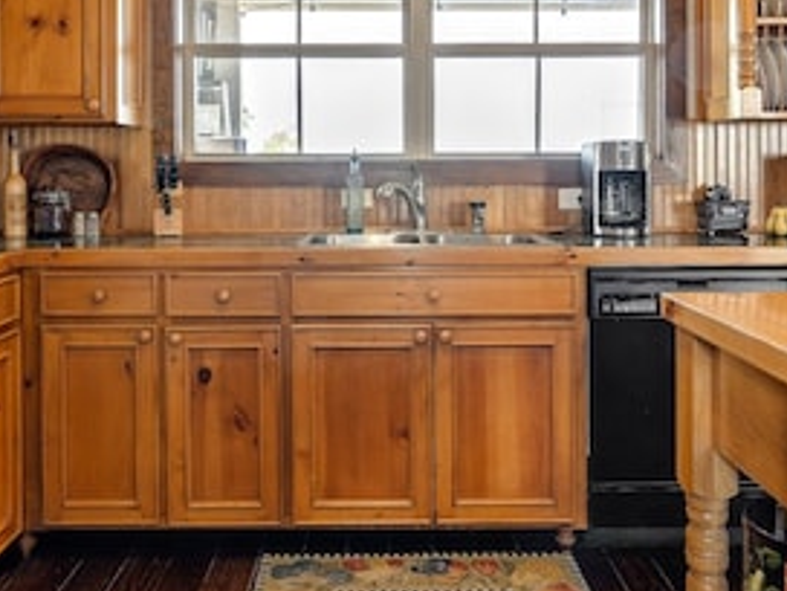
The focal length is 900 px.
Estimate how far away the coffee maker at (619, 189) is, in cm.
316.6
